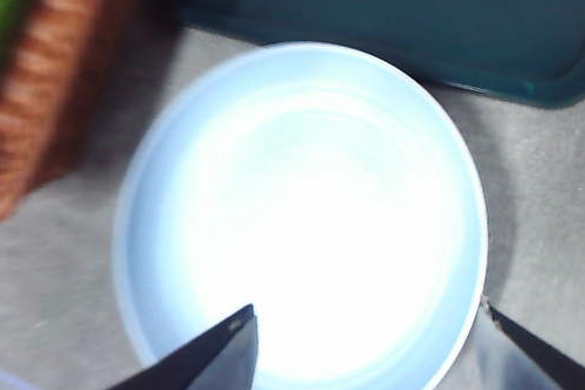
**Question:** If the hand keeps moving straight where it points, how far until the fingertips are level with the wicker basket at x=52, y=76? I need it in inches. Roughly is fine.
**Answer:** 6

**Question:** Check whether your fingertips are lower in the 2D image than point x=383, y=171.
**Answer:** yes

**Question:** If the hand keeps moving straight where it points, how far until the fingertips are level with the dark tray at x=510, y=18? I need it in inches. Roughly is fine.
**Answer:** 7

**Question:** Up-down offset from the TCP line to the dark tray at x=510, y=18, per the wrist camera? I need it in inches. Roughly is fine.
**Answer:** 3 up

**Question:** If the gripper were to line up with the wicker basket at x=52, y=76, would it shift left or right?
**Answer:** left

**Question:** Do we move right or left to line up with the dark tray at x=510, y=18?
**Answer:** right

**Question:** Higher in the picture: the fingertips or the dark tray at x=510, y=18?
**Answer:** the dark tray at x=510, y=18

